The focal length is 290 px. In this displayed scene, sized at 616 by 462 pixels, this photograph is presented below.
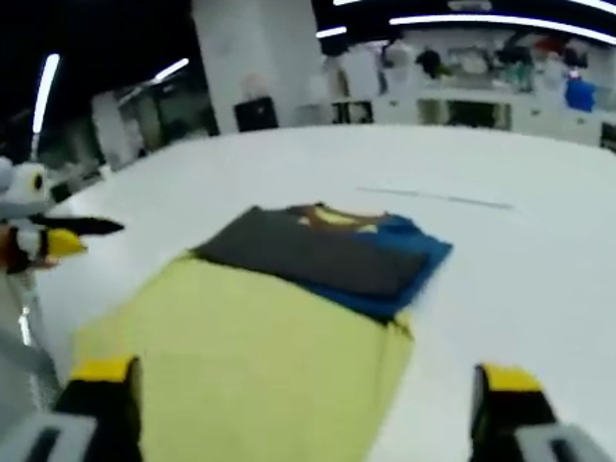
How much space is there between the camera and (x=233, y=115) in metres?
2.953

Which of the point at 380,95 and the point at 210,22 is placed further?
the point at 210,22

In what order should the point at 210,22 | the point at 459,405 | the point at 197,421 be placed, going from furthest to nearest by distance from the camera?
1. the point at 210,22
2. the point at 197,421
3. the point at 459,405

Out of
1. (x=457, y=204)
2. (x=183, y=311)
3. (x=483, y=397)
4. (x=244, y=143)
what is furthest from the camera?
(x=244, y=143)

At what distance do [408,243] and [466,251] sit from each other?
0.078 m

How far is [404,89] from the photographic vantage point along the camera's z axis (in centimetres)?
213.6

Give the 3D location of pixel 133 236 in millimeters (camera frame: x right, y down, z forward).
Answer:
(-379, 13, 555)

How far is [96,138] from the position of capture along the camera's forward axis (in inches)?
174.18

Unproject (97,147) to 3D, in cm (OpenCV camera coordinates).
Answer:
(-413.9, -164.7, 448.7)

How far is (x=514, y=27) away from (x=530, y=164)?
253.36 inches

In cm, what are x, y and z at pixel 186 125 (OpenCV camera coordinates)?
(-225.8, -197.2, 485.3)

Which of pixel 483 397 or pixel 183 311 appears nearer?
pixel 483 397

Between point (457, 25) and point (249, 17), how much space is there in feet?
16.122

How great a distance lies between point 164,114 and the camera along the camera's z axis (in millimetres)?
5012

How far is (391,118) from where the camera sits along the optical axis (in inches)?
88.01

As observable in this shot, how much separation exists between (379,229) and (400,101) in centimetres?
212.6

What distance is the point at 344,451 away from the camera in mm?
158

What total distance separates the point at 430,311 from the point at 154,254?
1.446ft

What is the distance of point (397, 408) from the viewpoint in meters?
0.182

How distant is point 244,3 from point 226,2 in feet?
0.903

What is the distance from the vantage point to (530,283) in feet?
0.826

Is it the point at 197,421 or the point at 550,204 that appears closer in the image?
the point at 197,421

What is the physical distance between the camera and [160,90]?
4.815 m
